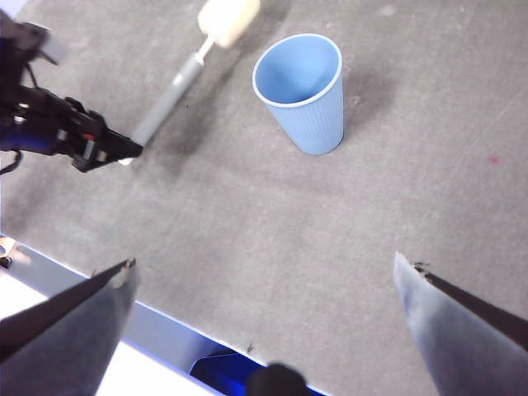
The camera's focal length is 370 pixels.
The gripper's vertical error to the cup, expressed in its own frame, is 3.1 centimeters up.
For the arm to point straight at the brush, its up/down shift in the gripper's own frame is 3.3 centimeters up.
Seen from the wrist camera, the cup is offset from the fingertips by 3.5 centimeters right.
